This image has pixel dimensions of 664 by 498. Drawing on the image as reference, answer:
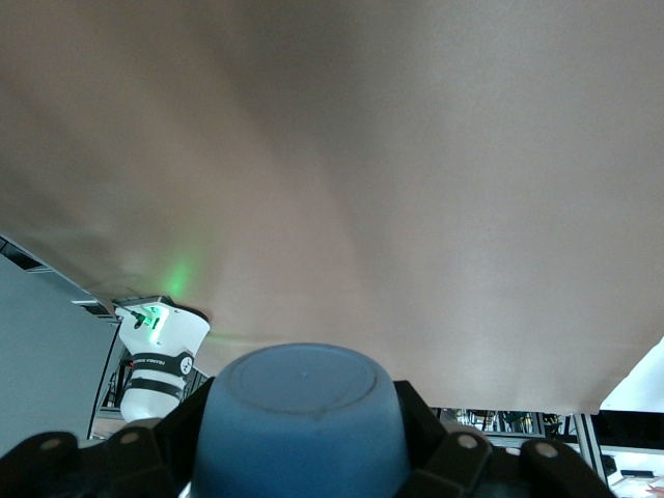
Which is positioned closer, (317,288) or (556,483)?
(556,483)

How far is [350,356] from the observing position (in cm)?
16.0

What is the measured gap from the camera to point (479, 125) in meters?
0.417

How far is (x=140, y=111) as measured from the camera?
0.455 metres

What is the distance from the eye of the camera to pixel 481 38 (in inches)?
13.65

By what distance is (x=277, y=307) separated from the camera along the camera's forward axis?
832 millimetres

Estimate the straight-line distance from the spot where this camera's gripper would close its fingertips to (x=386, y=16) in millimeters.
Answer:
323

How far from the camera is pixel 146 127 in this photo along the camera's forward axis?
0.473 m

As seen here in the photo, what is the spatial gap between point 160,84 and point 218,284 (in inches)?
16.96

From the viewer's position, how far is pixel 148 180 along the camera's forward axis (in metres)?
0.550

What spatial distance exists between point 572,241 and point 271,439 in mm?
558

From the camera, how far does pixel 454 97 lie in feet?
1.296

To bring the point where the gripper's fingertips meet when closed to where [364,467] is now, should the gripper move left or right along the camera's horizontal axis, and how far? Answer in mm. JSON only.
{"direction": "right", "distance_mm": 20}

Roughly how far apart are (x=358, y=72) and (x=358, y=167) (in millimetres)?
124

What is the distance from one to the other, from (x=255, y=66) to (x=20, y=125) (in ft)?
1.077

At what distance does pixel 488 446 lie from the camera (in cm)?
10.8

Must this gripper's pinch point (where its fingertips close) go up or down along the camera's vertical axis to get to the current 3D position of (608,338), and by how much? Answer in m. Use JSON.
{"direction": "down", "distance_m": 0.104}

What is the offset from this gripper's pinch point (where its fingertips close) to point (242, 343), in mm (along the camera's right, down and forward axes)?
(-230, 171, 873)

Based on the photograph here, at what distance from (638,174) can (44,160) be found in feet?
2.436

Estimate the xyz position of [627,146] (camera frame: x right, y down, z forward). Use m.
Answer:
(0.306, -0.112, 0.418)

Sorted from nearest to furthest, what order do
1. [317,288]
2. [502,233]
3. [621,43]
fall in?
[621,43]
[502,233]
[317,288]

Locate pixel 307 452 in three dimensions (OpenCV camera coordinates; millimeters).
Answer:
(-8, 60, 120)

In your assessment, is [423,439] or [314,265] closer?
[423,439]

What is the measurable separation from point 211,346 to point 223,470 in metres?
1.007

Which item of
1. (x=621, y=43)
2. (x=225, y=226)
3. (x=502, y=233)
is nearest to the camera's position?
(x=621, y=43)

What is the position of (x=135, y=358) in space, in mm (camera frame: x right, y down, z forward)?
(-429, 225, 858)

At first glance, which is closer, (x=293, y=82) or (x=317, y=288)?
(x=293, y=82)
